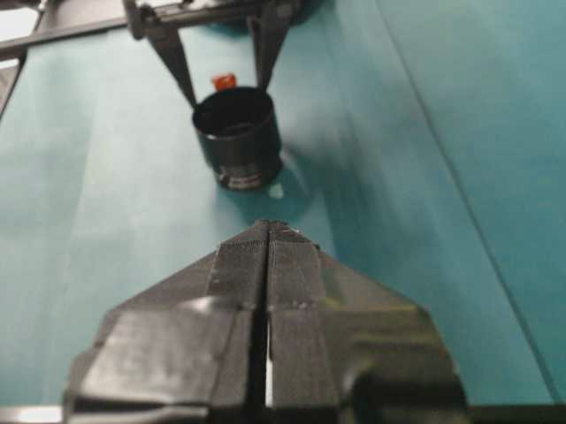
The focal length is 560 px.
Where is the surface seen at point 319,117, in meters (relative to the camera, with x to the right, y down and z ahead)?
(0.025, -0.119, 0.545)

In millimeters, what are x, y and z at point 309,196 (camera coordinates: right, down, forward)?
(13, -36, 475)

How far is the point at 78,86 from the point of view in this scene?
650 millimetres

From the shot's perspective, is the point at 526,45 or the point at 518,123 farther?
the point at 526,45

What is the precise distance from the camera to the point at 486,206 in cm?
44.0

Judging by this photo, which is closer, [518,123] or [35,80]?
[518,123]

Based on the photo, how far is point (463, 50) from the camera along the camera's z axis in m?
0.586

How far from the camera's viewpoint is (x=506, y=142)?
48.4 cm

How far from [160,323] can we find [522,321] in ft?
1.154

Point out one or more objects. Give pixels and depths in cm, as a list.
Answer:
- holder (237,136): 44.0 cm

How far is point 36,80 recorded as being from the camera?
0.672 metres

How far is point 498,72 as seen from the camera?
0.552 meters

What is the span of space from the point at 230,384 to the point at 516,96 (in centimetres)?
53.8

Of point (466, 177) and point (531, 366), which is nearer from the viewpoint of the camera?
point (531, 366)

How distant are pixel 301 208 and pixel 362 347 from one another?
0.407m

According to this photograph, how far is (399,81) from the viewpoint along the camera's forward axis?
565 mm

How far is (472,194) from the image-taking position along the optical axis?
1.476ft

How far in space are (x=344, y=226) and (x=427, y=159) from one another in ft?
0.341
